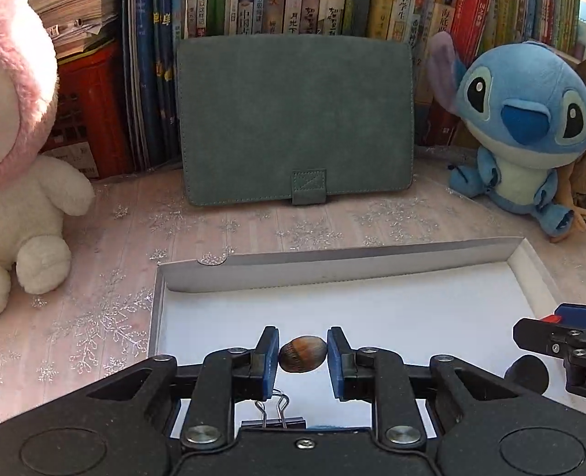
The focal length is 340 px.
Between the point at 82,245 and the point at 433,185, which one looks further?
the point at 433,185

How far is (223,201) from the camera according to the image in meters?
0.287

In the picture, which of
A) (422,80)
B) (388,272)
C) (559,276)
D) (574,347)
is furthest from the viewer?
(422,80)

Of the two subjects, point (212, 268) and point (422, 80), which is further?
point (422, 80)

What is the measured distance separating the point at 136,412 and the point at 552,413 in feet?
0.303

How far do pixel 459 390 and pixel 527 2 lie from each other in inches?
19.10

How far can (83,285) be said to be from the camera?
0.737 ft

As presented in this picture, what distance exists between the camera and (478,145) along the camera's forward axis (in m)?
0.353

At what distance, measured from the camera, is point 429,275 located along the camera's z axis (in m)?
0.253

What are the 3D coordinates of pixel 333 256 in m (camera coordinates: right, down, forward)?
(0.027, 0.012, 0.230)

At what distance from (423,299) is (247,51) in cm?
24.2

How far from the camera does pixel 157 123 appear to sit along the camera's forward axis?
304 millimetres

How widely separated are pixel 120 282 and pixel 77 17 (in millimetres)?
214

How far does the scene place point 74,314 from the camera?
206mm

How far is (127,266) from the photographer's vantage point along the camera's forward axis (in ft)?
0.792

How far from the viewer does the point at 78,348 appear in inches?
7.51

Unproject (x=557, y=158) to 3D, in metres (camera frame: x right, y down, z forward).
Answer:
(0.250, -0.079, 0.248)

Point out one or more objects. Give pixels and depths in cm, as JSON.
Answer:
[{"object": "white cardboard tray", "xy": [399, 303], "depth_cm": 23.5}, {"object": "binder clip", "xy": [273, 415], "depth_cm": 17.7}, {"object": "brown acorn", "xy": [303, 353], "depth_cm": 13.2}, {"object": "green wallet case", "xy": [298, 119], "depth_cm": 27.9}]
